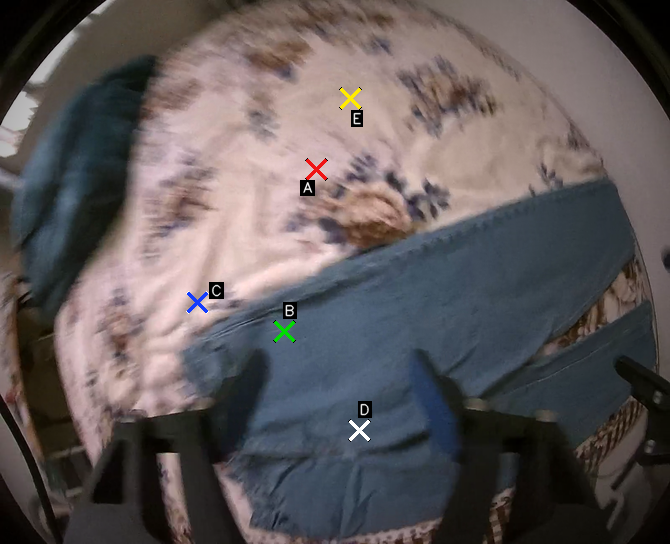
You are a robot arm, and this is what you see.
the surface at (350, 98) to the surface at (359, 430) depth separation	7.9 centimetres
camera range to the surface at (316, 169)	37.4 centimetres
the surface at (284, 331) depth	34.7 centimetres
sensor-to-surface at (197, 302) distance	39.6 centimetres
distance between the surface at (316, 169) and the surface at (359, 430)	38.7 centimetres
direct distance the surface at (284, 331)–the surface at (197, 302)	17.7 centimetres
